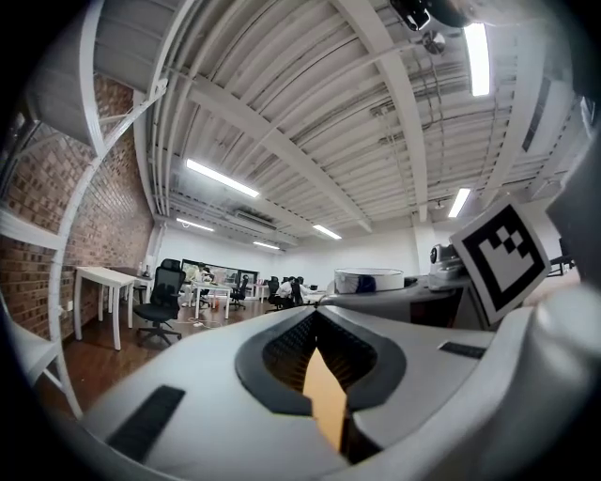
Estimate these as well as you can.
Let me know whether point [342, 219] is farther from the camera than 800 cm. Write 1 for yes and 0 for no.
0
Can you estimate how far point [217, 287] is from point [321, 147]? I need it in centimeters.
approx 325.3 cm
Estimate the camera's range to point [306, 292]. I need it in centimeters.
Estimated at 334.4 cm.
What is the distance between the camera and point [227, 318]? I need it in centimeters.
Point [227, 318] sits about 264.0 cm away.
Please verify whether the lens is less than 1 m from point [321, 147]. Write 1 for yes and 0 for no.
0
